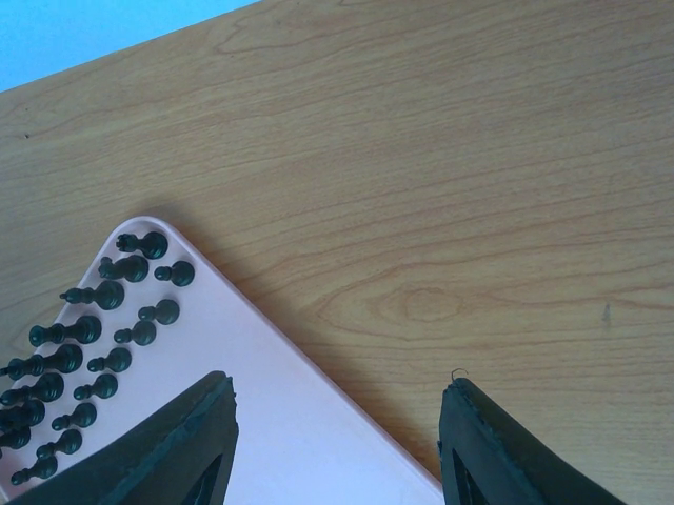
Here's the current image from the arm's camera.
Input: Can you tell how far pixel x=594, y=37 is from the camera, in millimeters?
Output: 190
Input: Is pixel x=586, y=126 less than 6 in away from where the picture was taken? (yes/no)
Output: No.
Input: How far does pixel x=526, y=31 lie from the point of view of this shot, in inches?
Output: 7.9
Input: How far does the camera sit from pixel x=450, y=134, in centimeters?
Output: 20.9
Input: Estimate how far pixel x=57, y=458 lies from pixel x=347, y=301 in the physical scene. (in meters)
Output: 0.233
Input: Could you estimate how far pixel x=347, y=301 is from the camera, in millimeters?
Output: 221
